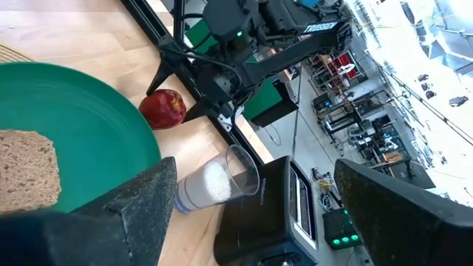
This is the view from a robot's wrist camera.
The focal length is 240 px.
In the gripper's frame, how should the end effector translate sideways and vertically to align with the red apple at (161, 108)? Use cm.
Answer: left 13.5, down 5.0
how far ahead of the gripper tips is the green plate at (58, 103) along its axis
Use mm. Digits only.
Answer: 223
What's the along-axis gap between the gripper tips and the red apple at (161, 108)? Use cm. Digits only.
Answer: 30.2
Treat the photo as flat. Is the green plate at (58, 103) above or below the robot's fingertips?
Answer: above
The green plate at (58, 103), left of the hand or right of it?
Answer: left
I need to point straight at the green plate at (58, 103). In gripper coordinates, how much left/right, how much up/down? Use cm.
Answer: left 25.1, down 2.1
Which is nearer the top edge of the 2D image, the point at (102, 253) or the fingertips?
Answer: the fingertips
